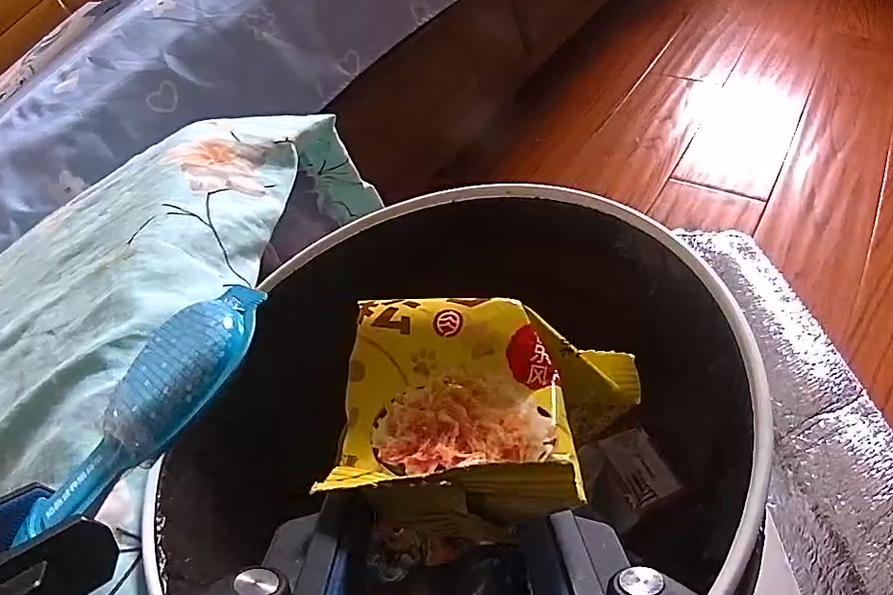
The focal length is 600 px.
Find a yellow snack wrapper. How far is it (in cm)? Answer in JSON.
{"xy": [471, 403], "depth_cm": 10.5}
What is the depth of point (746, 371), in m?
0.139
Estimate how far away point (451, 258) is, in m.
0.239
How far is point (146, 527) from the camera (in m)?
0.172
